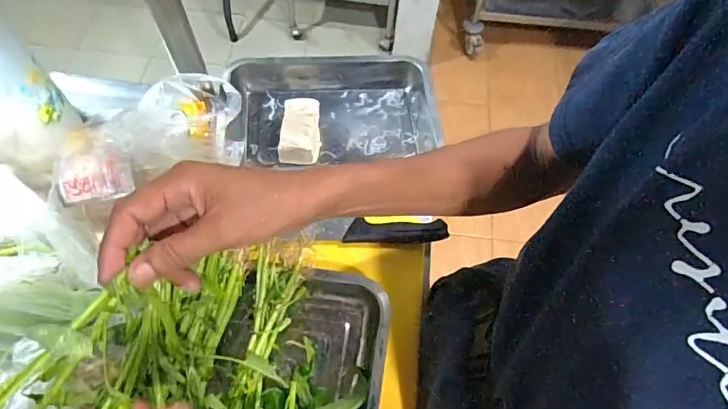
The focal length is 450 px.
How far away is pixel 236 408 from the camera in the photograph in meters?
0.463

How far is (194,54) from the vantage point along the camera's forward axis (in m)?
0.594

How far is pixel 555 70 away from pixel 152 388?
5.998 ft

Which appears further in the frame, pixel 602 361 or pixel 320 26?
pixel 320 26

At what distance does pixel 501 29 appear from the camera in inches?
69.95

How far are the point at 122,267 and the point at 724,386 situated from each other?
1.046 ft

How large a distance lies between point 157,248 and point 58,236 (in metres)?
0.250

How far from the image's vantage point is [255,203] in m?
0.295

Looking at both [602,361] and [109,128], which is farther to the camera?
[109,128]

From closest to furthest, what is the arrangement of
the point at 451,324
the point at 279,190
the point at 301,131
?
the point at 279,190, the point at 451,324, the point at 301,131

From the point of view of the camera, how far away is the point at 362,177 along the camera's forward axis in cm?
33.3

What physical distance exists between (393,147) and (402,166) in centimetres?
30.7

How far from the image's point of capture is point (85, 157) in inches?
22.14

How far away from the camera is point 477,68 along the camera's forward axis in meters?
1.817

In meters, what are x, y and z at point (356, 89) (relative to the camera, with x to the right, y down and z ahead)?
(-0.011, -0.178, 0.700)

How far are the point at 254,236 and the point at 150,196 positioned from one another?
0.066 meters

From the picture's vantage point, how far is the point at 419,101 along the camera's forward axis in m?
0.704

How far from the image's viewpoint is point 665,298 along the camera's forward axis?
0.714 ft

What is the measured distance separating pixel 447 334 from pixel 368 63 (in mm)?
428

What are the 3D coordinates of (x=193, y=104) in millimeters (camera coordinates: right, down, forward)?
(-230, -135, 620)

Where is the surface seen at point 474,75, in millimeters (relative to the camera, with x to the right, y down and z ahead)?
(443, -517, 1798)

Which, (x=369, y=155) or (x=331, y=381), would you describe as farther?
(x=369, y=155)

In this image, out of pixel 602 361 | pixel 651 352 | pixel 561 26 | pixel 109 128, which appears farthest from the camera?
pixel 561 26
